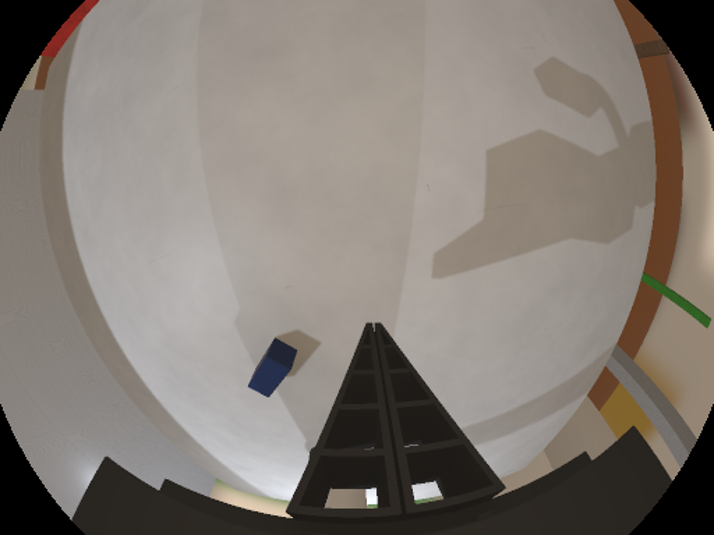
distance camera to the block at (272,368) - 16 cm.
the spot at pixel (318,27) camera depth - 10 cm.
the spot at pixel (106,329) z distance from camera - 20 cm.
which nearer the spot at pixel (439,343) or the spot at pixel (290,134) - The spot at pixel (290,134).
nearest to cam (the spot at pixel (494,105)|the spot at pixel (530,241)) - The spot at pixel (494,105).
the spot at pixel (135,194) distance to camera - 13 cm.
